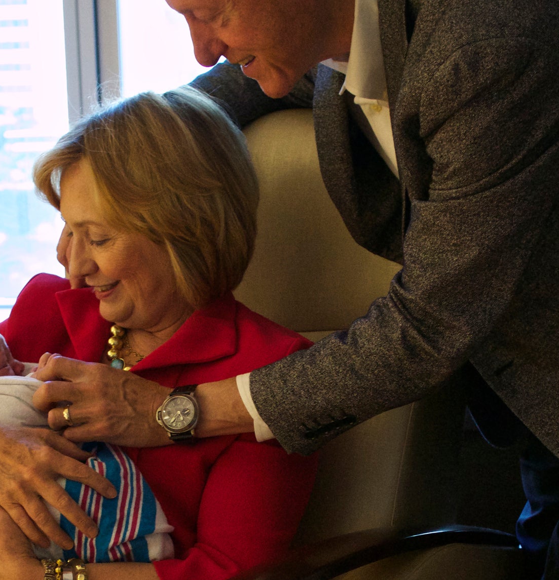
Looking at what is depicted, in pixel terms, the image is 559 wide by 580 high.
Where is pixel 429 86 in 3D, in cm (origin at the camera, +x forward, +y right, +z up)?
(105, 16, 22)

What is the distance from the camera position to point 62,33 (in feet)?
8.44

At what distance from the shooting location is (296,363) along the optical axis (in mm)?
1174

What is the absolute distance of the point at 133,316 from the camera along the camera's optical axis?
1.35 meters

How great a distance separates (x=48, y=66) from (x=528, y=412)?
181 cm

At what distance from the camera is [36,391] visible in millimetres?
1249

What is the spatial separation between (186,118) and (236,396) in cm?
41

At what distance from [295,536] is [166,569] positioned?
327mm

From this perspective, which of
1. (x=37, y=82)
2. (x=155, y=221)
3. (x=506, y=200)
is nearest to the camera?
(x=506, y=200)

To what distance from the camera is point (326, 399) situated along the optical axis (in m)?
1.14

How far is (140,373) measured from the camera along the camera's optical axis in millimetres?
1321

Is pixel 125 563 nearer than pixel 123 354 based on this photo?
Yes

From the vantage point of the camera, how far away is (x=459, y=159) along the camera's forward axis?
1.05 metres

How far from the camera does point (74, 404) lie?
1208 millimetres

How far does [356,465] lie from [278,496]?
0.73 ft

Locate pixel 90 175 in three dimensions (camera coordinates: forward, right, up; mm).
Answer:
(1301, -259, 157)

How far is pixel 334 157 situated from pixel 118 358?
432 mm

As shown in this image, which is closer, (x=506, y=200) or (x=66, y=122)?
(x=506, y=200)

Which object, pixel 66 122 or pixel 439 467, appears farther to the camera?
pixel 66 122

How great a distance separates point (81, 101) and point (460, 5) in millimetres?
1689

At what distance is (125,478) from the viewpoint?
120 cm

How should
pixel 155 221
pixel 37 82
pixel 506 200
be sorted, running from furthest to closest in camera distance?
pixel 37 82 → pixel 155 221 → pixel 506 200

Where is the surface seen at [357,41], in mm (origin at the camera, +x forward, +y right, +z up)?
(1164, 94, 301)
